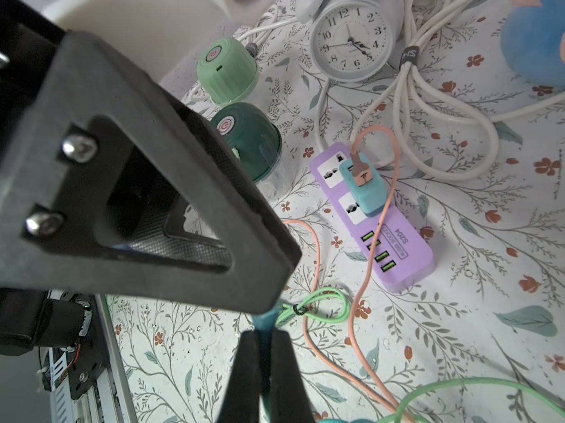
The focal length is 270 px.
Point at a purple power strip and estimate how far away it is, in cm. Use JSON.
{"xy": [409, 251], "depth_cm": 23.8}
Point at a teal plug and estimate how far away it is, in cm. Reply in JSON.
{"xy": [371, 194], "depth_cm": 23.5}
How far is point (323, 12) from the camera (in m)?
0.32
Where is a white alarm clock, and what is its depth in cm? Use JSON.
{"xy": [354, 11], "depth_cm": 31.4}
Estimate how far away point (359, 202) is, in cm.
24.6
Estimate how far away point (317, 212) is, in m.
0.34
